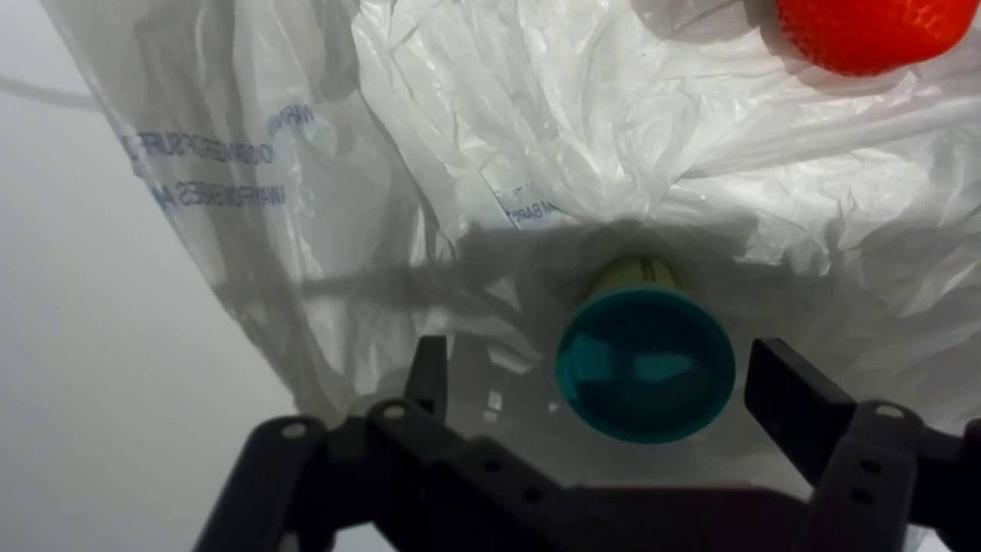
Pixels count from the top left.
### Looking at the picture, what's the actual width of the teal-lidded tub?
5.1 centimetres

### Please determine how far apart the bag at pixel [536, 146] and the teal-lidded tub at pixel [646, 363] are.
8.4 centimetres

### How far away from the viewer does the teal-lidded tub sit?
17.0 centimetres

